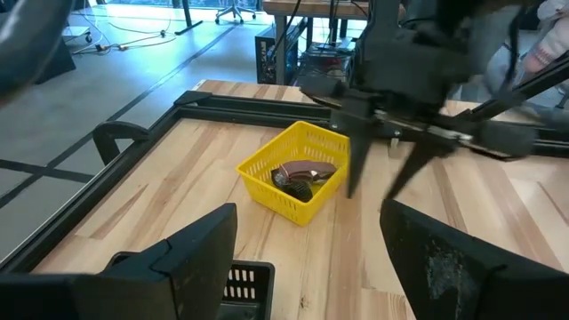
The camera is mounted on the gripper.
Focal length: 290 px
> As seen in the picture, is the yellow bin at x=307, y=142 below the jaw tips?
no
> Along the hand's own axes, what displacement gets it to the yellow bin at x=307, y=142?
right 2.2 cm, down 7.3 cm, forward 35.2 cm
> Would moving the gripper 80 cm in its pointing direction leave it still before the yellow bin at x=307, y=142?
no
